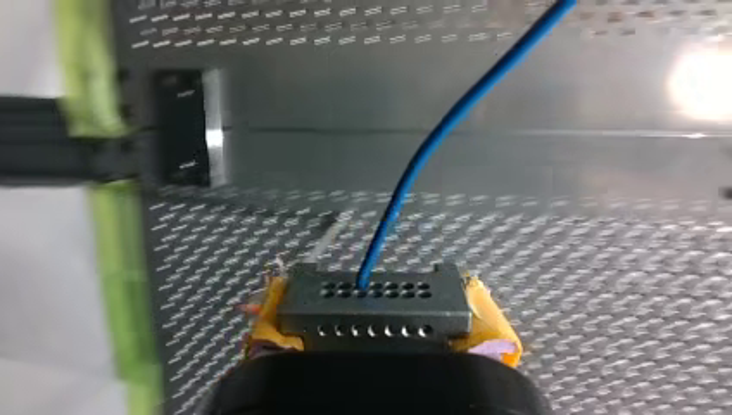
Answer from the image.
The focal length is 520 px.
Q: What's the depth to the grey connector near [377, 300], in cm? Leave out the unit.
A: 11.3
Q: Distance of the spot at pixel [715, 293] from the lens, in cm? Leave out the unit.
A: 41.0
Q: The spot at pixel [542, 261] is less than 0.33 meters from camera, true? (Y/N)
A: N
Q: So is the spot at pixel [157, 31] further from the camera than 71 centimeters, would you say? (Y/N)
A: N
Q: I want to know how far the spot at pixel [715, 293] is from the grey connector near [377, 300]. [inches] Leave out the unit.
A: 15.9
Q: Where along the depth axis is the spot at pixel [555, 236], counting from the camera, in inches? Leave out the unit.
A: 16.6
